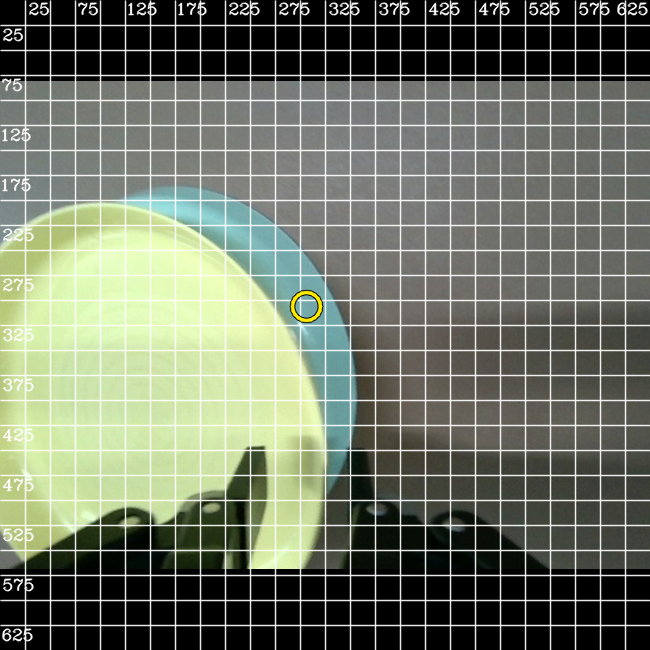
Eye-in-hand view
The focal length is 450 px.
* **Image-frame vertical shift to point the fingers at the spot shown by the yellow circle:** up
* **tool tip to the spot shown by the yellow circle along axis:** 1 inch
